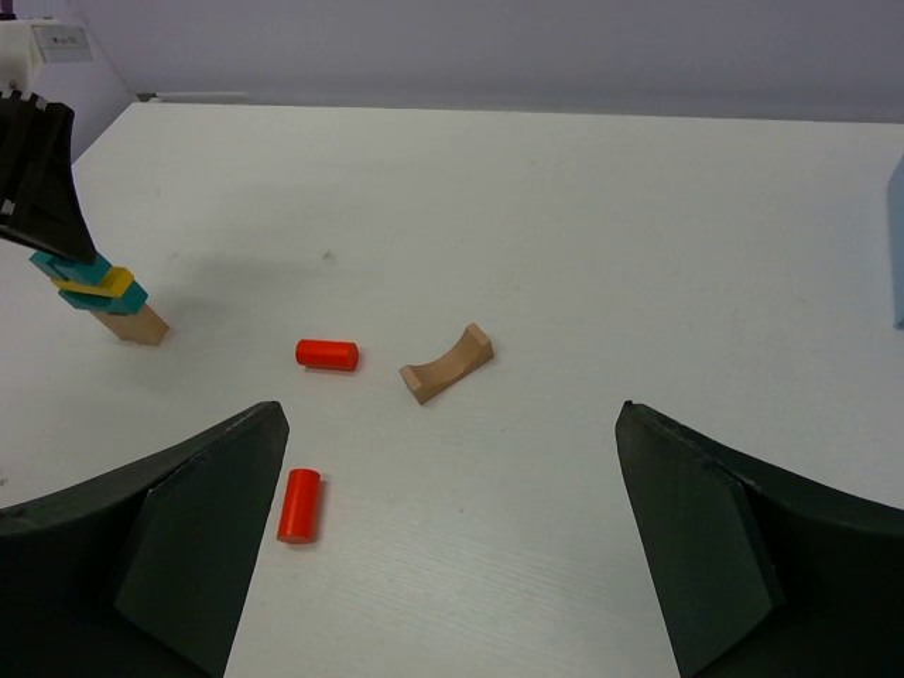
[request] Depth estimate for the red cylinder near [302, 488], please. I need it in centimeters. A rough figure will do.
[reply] about 41 cm
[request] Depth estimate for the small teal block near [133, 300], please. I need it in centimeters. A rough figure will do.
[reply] about 50 cm
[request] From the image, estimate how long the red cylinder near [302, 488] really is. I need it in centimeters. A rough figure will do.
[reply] about 5 cm
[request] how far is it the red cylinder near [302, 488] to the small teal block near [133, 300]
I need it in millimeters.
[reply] about 251 mm
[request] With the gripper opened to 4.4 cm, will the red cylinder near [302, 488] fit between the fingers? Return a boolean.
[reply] true
